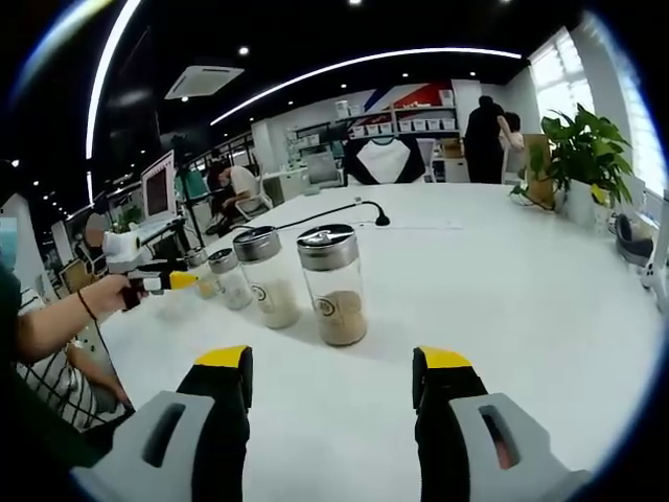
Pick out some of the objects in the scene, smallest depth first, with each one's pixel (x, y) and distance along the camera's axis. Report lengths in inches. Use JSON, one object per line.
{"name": "computer monitor", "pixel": [158, 181], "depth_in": 24.3}
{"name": "office chair", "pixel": [427, 145], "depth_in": 70.8}
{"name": "brown cardboard box", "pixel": [451, 147], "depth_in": 89.2}
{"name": "office chair", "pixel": [267, 204], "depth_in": 91.1}
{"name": "white storage bin", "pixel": [448, 123], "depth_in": 140.5}
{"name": "white storage bin", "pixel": [433, 124], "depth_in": 147.1}
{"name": "white storage bin", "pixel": [405, 126], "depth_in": 159.0}
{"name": "white storage bin", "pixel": [385, 128], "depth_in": 170.8}

